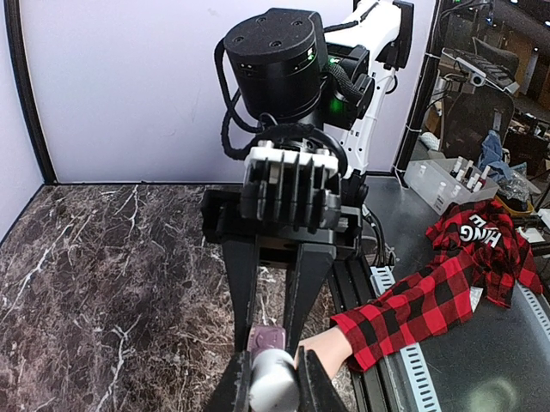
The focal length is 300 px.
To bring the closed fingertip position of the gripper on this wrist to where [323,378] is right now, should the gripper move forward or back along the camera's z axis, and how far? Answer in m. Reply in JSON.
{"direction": "back", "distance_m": 0.022}

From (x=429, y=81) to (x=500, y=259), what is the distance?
449 mm

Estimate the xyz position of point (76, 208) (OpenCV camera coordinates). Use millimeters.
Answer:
(-450, 2, 592)

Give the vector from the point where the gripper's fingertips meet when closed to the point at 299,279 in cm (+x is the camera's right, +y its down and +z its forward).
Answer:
(1.5, -1.3, 7.0)

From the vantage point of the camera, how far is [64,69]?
0.543 metres

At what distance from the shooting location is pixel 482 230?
493 millimetres

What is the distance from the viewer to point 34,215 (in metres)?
0.559

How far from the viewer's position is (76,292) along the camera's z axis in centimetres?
42.5

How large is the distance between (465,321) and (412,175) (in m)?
0.430

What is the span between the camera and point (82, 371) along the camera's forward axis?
1.056ft

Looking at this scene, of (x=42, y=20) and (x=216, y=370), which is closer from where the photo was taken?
(x=216, y=370)

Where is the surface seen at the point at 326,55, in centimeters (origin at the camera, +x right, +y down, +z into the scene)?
(4.3, -11.2, 19.5)

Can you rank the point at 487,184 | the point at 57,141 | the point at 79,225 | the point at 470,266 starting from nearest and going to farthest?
the point at 470,266, the point at 79,225, the point at 57,141, the point at 487,184

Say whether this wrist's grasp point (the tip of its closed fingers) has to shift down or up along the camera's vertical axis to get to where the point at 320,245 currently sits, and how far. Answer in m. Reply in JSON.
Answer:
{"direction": "up", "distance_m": 0.032}

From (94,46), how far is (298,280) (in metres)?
0.684

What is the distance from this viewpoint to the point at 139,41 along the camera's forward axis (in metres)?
0.534

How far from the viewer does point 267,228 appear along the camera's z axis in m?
0.170

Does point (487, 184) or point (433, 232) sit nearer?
point (433, 232)

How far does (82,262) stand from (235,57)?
49.9 centimetres

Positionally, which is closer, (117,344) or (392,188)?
(117,344)

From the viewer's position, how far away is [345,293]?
0.475 metres

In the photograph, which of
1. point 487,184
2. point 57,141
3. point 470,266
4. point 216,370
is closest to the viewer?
point 216,370

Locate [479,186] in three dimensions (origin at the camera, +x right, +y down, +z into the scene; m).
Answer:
(0.589, -0.057, 0.673)

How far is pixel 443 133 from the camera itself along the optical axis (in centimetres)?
123.3

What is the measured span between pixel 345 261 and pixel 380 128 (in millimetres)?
382

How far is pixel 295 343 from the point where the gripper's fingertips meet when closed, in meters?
0.071

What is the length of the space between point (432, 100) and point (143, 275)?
29.81 inches
